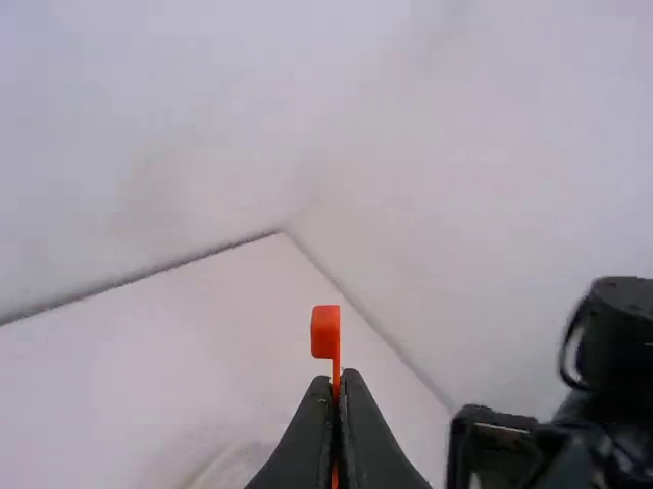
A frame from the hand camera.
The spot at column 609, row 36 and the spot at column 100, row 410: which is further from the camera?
Comparing how far the spot at column 609, row 36 and the spot at column 100, row 410 are from the camera, the farther is the spot at column 609, row 36.
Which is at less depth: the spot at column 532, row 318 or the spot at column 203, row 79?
From the camera's viewpoint, the closer of the spot at column 532, row 318 and the spot at column 203, row 79 is the spot at column 203, row 79.
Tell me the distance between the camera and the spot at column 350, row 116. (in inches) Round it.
The distance between the lens and the spot at column 350, row 116 is 32 inches.
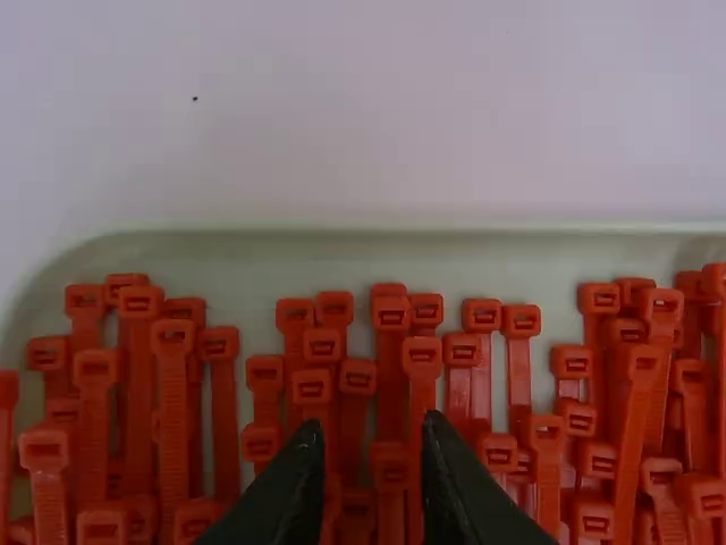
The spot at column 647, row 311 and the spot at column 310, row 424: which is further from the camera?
Comparing how far the spot at column 647, row 311 and the spot at column 310, row 424 are from the camera, the farther is the spot at column 647, row 311.
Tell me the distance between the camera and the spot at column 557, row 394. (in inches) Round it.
The distance between the lens and the spot at column 557, row 394 is 5 inches.
